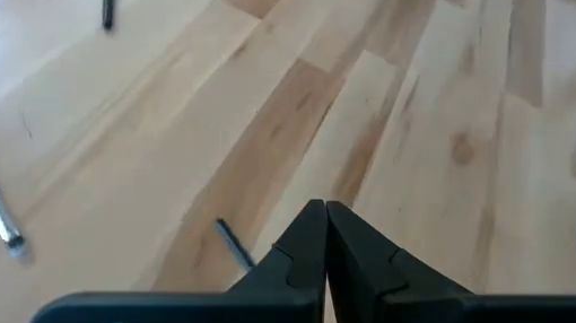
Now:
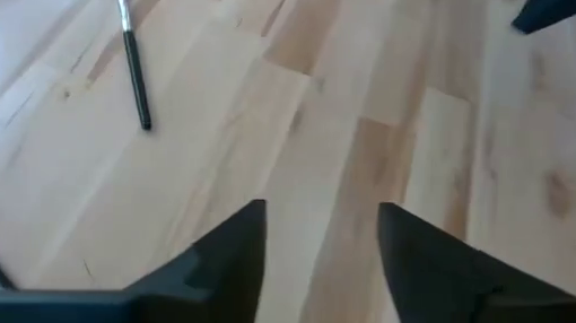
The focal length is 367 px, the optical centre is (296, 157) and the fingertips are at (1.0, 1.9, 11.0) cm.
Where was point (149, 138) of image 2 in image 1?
[106, 35]
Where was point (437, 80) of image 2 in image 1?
[374, 46]
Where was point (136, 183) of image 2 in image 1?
[84, 64]
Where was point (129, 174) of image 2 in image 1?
[80, 56]
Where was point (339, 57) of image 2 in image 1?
[291, 12]
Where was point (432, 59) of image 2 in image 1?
[374, 30]
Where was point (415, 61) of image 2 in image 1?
[358, 29]
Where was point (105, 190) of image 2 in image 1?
[55, 63]
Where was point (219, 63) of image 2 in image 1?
out of view
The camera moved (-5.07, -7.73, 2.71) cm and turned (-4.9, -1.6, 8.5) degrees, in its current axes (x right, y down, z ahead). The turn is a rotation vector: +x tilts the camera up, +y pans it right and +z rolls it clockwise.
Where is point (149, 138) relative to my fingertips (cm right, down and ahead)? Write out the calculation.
Match in image 1: (106, 35)
Lens distortion: small
With the camera's turn undone = (106, 35) rotated by (4.9, 1.6, -8.5) degrees = (95, 31)
Disparity in y = 31 - 138 = -107 px
Pixels from centre = 31 - 157 = -126 px
Depth = (focal length * move down - pixels from centre * move ahead) / disparity = (367 * (-7.73) - (-126) * 2.71) / (-107) = (-2836.91 - (-341.46)) / (-107) = -2495.45 / (-107) = 23.3 cm
Right of the camera = (x - centre x) * depth / focal length = (149 - 296) * 23.3 / 367 = -9.3 cm
Down from the camera = (y - centre y) * depth / focal length = (138 - 157) * 23.3 / 367 = -1.2 cm
From the fingertips = (right, down, depth) - fingertips = (-9.3, -1.2, 23.3) - (1.0, 1.9, 11.0) = (-10.3, -3.1, 12.3) cm
Would closing now pinch that exact spot? no
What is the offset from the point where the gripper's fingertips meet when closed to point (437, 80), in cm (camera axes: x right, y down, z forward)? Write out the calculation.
Match in image 1: (374, 46)
Lens distortion: small
With the camera's turn undone = (374, 46) rotated by (4.9, 1.6, -8.5) degrees = (367, -2)
Disparity in y = -2 - 80 = -82 px
Pixels from centre = -2 - 157 = -159 px
Depth = (focal length * move down - pixels from centre * move ahead) / disparity = (367 * (-7.73) - (-159) * 2.71) / (-82) = (-2836.91 - (-430.89)) / (-82) = -2406.02 / (-82) = 29.3 cm
Right of the camera = (x - centre x) * depth / focal length = (437 - 296) * 29.3 / 367 = 11.3 cm
Down from the camera = (y - centre y) * depth / focal length = (80 - 157) * 29.3 / 367 = -6.1 cm
From the fingertips = (right, down, depth) - fingertips = (11.3, -6.1, 29.3) - (1.0, 1.9, 11.0) = (10.3, -8.0, 18.3) cm
Would closing now pinch that exact spot? no
